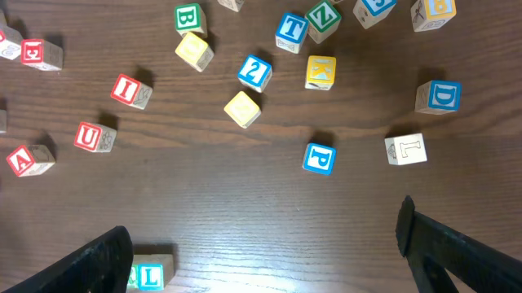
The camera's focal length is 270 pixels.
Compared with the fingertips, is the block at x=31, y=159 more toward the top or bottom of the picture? The block at x=31, y=159 is nearer the top of the picture than the fingertips.
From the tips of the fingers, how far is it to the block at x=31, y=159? The fingertips are 36.2 cm from the block at x=31, y=159.
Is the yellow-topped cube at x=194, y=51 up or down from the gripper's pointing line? For pointing at the yellow-topped cube at x=194, y=51, the required vertical shift in the gripper's frame is up.
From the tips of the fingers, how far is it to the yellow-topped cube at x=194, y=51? The fingertips are 26.8 cm from the yellow-topped cube at x=194, y=51.
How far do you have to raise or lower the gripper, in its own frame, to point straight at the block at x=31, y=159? For the arm to point straight at the block at x=31, y=159, its up/down shift in the gripper's frame is 7.9 cm down.
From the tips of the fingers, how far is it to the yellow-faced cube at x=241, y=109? The fingertips are 22.1 cm from the yellow-faced cube at x=241, y=109.
